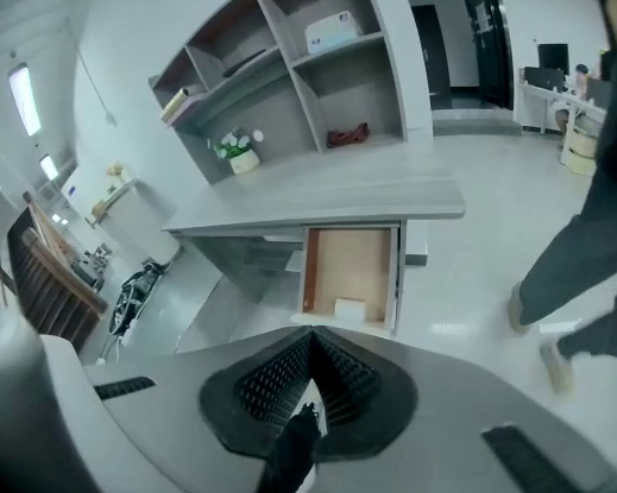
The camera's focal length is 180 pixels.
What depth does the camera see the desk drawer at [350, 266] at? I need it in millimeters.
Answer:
Its depth is about 384 mm.
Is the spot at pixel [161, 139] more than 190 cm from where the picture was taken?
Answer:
No.
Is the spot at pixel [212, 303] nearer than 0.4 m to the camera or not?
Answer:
No.
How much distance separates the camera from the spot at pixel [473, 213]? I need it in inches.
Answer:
Approximately 38.9 in.
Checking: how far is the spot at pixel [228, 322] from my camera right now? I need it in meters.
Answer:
0.995 m from the camera.
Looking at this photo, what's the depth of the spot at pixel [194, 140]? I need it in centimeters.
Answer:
It's about 68.3 cm away.
